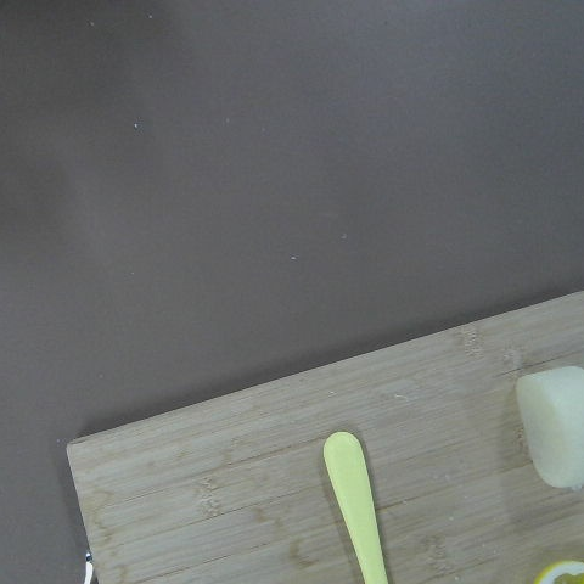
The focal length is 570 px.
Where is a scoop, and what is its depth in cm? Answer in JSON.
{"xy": [343, 456], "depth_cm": 32.3}
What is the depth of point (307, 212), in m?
0.36
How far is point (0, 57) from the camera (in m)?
0.37
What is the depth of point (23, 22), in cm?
37.8
